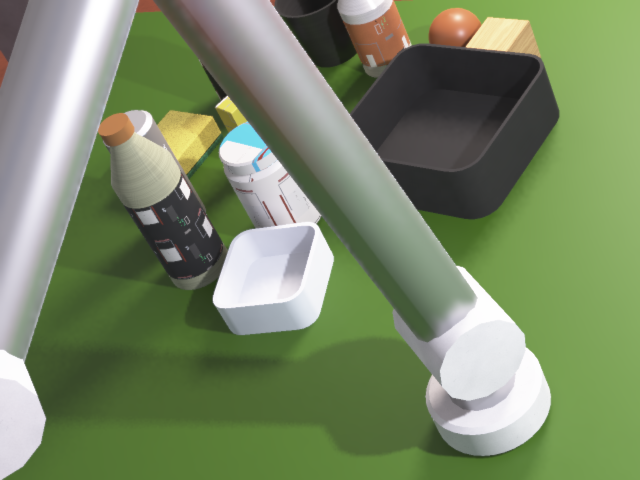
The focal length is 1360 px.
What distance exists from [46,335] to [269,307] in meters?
0.269

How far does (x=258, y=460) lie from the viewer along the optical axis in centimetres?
113.3

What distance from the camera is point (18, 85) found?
701 millimetres

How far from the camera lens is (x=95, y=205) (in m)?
1.479

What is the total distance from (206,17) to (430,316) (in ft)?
0.982

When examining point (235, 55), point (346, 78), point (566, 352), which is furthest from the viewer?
point (346, 78)

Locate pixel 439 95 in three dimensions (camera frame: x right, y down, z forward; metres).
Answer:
(0.122, -0.147, 1.387)

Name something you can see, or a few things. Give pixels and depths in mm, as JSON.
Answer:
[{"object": "cup", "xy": [318, 30], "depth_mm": 1455}, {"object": "tray", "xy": [274, 279], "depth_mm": 1281}]

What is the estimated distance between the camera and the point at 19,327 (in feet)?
2.291

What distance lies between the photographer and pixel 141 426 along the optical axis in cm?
121.2

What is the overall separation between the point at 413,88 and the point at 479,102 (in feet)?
0.243

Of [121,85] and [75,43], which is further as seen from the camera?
[121,85]

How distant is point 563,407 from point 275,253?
1.173 feet

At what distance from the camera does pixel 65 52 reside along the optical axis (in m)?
0.700

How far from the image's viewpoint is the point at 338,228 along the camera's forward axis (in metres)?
0.903

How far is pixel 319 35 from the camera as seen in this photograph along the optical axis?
1.461 m

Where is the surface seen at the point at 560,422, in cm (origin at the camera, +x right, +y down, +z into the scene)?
(18.5, 14.0, 104.7)

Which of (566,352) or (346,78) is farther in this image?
(346,78)
